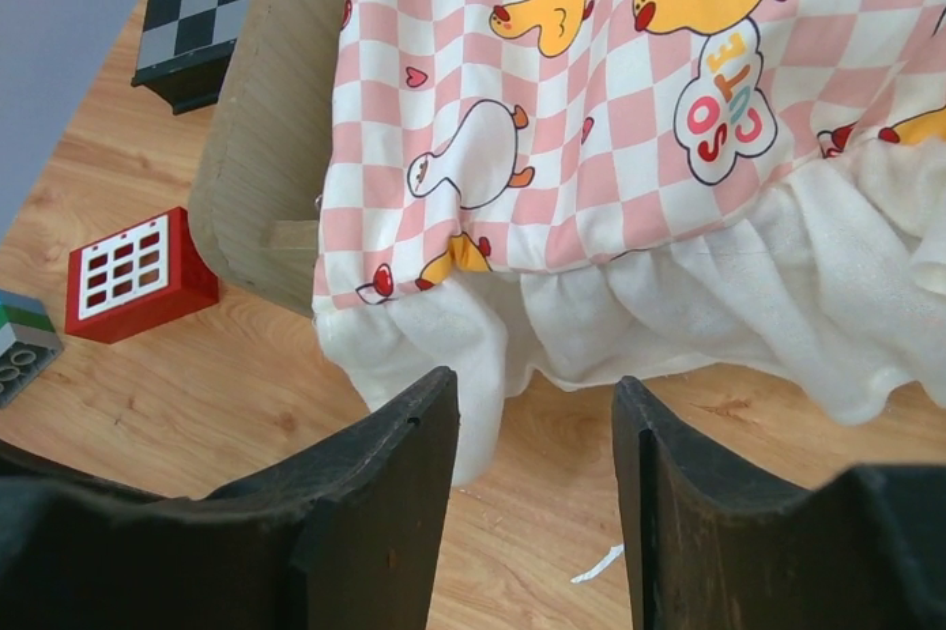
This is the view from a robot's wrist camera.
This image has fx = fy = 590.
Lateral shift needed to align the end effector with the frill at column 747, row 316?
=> 67 mm to the right
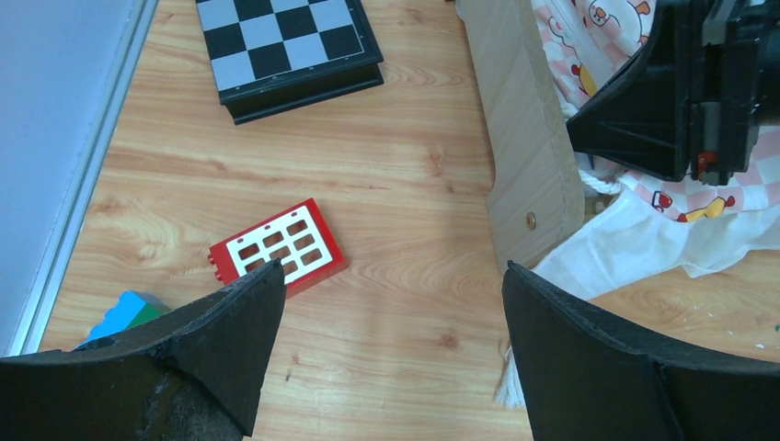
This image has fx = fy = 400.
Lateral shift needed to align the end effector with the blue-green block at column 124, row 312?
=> 215 mm to the left
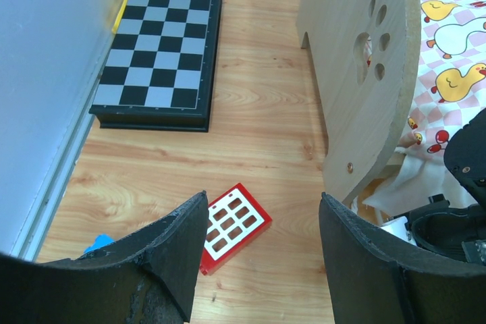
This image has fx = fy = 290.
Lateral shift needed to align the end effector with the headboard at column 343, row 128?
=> 89 mm to the right
